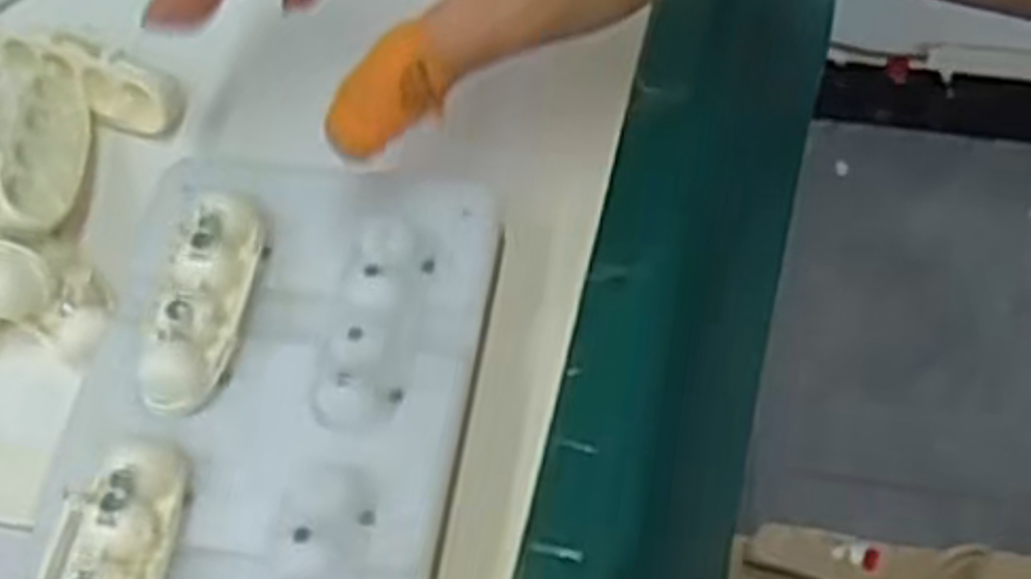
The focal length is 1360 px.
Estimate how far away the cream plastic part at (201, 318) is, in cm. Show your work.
Opposite edges: (235, 194), (169, 415)
Actual span: about 6.1 cm
Span in the image = sqrt((235 - 169)^2 + (415 - 194)^2) = 231 px
Distance = focal length * actual span / span in the image = 1360 * 6.1 / 231 = 35.9 cm
